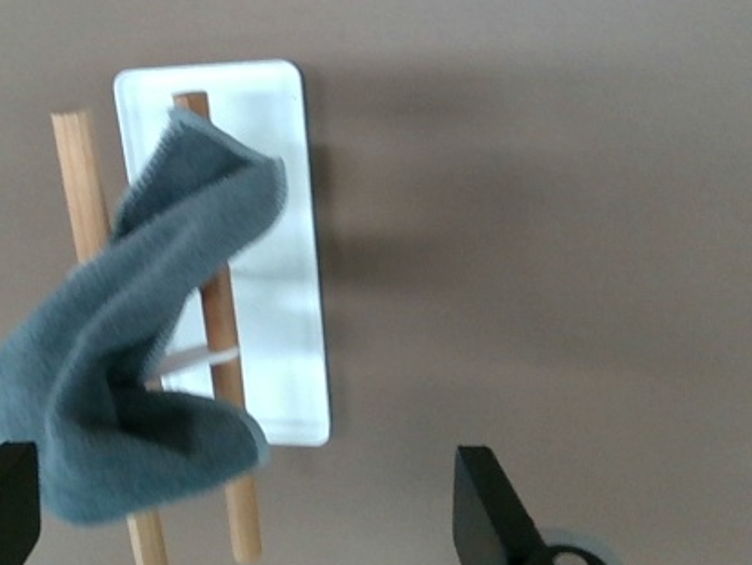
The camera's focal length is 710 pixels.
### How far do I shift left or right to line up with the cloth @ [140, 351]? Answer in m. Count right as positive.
-0.049

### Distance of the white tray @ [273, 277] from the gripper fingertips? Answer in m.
0.250

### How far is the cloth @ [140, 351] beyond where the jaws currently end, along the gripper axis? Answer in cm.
10.5

